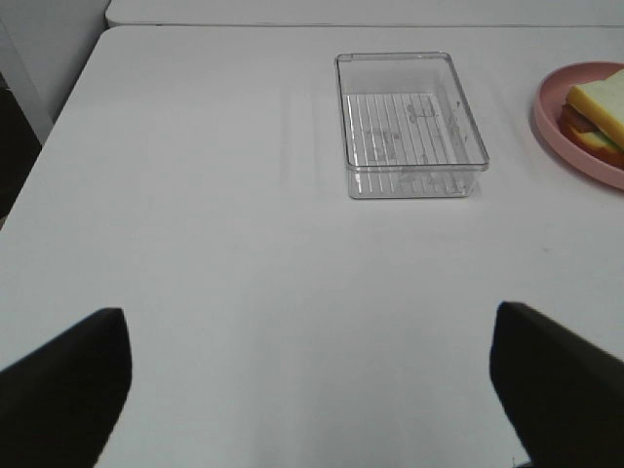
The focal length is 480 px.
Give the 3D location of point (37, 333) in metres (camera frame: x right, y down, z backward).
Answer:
(-0.214, 0.095, -0.382)

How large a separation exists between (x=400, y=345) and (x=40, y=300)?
0.970ft

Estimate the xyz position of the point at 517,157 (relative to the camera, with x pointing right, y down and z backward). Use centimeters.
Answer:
(22.2, -5.9, -52.0)

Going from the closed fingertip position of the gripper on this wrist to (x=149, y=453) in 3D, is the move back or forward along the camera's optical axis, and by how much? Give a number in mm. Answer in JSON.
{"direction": "forward", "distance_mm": 205}

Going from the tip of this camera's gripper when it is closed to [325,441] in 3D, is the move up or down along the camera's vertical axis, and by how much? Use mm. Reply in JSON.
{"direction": "down", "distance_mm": 125}

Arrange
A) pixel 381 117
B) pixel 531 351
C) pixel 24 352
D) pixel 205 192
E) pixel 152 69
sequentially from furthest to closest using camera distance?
pixel 152 69 > pixel 381 117 > pixel 205 192 > pixel 24 352 > pixel 531 351

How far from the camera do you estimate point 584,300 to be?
406mm

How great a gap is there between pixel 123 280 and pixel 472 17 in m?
0.604

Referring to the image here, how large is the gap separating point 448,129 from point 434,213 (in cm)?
12.8

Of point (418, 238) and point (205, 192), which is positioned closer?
point (418, 238)

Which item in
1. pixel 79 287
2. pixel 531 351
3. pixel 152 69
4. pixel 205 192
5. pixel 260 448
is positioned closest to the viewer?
pixel 531 351

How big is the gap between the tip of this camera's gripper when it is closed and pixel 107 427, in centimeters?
4.9

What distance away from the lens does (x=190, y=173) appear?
499 mm

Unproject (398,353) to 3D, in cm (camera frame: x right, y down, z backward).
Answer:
(6.8, 10.9, -37.4)

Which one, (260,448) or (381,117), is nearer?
(260,448)

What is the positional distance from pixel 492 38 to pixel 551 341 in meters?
0.669

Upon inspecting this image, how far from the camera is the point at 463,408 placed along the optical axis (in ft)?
1.141

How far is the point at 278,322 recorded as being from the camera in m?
0.390

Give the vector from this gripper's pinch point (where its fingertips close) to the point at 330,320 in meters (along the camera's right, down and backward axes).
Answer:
(0.016, 0.056, -0.270)

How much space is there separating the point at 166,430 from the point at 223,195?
221 millimetres

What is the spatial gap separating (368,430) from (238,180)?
26.7 centimetres

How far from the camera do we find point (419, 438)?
33.3 cm

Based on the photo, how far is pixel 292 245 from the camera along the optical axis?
44.0cm

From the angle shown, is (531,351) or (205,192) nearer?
(531,351)

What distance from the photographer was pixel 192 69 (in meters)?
0.619

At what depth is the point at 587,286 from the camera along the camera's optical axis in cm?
41.6

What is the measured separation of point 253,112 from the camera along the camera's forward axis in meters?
0.565
